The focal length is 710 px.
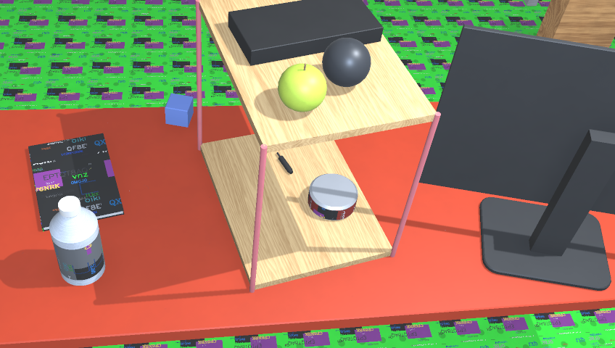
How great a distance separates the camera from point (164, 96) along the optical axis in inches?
103.58

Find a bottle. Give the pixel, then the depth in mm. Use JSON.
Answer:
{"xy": [77, 243], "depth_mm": 1027}

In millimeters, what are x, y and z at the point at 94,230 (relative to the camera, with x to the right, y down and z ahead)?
(-312, 82, 1042)

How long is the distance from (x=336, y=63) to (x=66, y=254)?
484 millimetres

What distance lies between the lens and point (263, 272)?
1.14 meters

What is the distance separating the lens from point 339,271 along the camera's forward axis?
117.2 centimetres

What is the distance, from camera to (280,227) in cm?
120.6

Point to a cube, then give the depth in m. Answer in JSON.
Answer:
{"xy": [179, 110], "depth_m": 1.333}

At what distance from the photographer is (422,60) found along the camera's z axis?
2.94m

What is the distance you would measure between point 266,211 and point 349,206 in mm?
143

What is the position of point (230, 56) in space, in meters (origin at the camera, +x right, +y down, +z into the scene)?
(-0.109, -0.167, 1.007)

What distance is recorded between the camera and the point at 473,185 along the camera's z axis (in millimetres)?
1170

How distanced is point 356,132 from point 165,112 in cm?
52.6

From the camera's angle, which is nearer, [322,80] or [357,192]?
[322,80]

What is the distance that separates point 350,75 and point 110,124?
591mm

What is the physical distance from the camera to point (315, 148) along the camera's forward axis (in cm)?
134.1

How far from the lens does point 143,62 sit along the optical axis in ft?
9.02

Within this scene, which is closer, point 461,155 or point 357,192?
point 461,155

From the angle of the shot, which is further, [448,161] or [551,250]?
[551,250]
